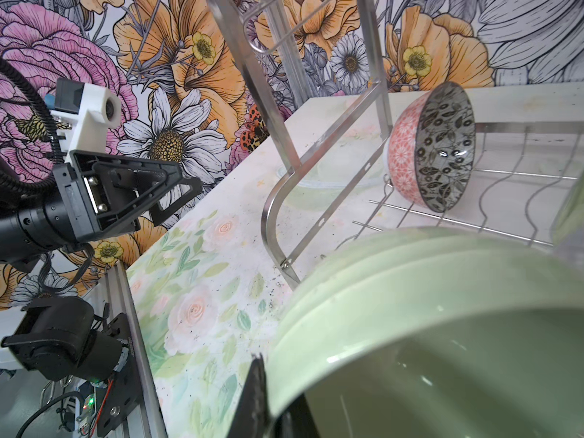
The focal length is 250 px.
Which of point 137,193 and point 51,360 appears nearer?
point 137,193

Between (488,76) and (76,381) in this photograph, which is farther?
(488,76)

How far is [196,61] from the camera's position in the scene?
618 mm

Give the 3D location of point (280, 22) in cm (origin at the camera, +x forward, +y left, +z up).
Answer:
(70.9, 3.7, 50.8)

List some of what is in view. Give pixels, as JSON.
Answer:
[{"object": "pale green bowl", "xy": [441, 296]}]

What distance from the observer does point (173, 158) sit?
0.64 meters

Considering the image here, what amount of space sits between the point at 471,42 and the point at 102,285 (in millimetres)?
918

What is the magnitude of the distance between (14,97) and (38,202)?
42.3 cm

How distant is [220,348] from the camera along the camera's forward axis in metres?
0.33

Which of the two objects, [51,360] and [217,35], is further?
[217,35]

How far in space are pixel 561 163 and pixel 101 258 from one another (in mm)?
869

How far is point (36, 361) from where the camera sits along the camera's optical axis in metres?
0.27

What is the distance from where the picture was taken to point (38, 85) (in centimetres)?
45.0

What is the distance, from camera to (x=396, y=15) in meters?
0.53

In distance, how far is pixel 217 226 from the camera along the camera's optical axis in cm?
53.2

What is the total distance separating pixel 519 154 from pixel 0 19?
839mm

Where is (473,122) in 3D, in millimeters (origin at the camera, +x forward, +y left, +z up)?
(289, -194, 96)

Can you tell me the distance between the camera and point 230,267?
0.43 m
